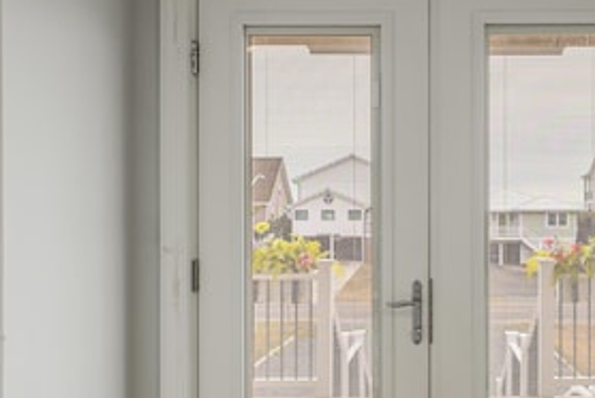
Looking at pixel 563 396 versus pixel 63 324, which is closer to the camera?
pixel 63 324

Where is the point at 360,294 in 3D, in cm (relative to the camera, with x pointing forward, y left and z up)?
(318, -22, -33)

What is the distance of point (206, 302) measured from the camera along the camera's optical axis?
3.21 metres

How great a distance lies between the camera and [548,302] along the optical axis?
10.2 ft

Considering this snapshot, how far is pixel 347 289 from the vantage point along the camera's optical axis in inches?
125

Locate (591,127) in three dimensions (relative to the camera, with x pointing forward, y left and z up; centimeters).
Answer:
(310, -102, 25)

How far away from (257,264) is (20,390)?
42.4 inches

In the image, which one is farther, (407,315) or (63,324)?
(407,315)

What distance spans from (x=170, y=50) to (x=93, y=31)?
15.1 inches

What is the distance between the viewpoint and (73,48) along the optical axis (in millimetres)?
2692

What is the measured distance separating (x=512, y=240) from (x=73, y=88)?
1498 millimetres

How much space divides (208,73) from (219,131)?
0.65ft

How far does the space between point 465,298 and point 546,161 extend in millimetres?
550

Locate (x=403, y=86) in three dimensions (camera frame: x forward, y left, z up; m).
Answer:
(3.16, -0.37, 0.38)

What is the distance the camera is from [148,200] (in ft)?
10.5

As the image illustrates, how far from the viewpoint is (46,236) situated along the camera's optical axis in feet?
8.13

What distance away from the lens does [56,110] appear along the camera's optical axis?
2562 mm

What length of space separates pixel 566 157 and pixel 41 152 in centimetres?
170

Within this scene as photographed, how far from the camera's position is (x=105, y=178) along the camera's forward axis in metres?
2.93

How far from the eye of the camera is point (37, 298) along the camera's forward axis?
242 cm

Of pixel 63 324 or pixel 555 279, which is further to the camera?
pixel 555 279
